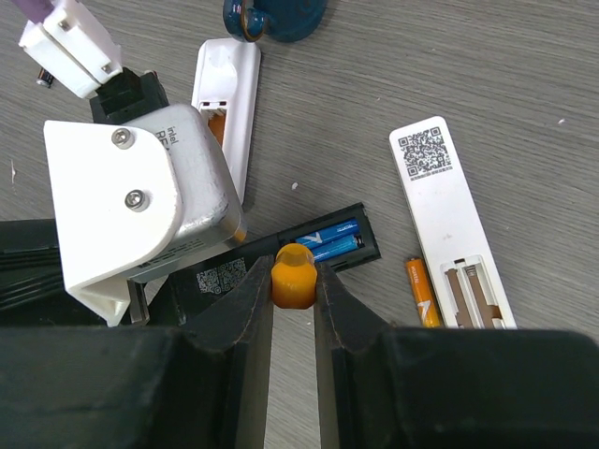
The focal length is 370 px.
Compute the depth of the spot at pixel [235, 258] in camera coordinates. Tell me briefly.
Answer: About 25.5 cm from the camera.
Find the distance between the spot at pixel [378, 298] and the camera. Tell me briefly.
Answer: I'd say 23.9 cm.
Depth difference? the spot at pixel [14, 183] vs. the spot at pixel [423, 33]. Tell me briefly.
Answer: Close to 9.1 cm.
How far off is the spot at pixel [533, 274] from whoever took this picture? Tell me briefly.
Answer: I'd estimate 21.6 cm.
